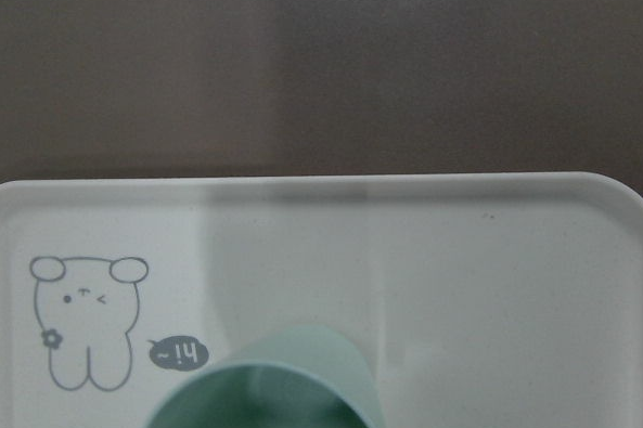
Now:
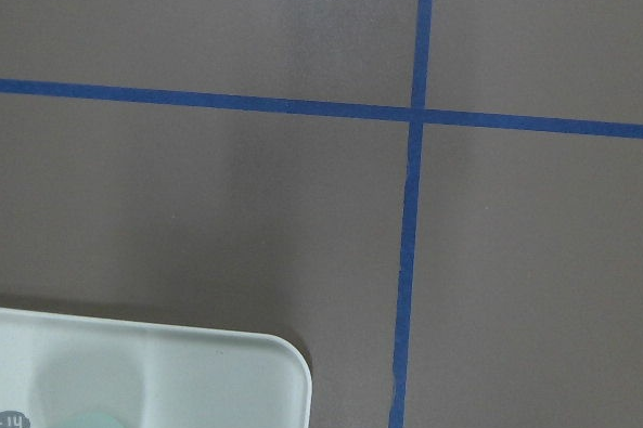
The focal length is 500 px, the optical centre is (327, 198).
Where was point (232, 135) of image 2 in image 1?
out of view
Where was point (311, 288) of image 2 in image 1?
[630, 98]
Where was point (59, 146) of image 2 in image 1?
out of view
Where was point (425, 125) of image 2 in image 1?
out of view
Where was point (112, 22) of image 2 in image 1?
out of view
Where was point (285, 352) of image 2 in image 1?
[603, 205]
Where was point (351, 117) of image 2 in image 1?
out of view
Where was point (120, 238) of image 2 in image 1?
[305, 62]
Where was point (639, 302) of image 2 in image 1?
out of view
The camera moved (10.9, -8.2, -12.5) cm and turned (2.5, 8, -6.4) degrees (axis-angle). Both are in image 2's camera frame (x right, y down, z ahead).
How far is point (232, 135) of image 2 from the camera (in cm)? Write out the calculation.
Same point in image 1: out of view, so can't triangulate
Depth by eye ~ 35.3 cm
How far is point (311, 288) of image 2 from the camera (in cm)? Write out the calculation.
Same point in image 1: (630, 98)
Lens distortion: small
With the camera's turn undone = (630, 98) rotated by (-2.5, -8, 6.4) degrees = (547, 155)
Shift in x = 547 - 311 = 236 px
Pixels from centre = 547 - 327 = 220 px
Depth = (focal length * move right - pixels from centre * move ahead) / shift = (500 * 10.9 - 220 * (-12.5)) / 236 = (5450 - (-2750)) / 236 = 8200 / 236 = 34.7 cm
